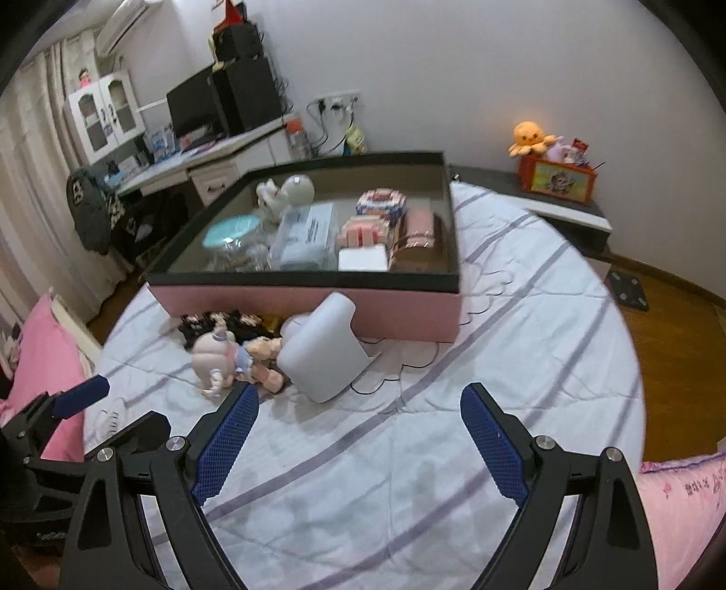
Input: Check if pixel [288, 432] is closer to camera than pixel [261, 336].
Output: yes
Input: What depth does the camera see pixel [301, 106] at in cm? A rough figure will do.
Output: 114 centimetres
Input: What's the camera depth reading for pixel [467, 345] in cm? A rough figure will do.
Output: 18 centimetres
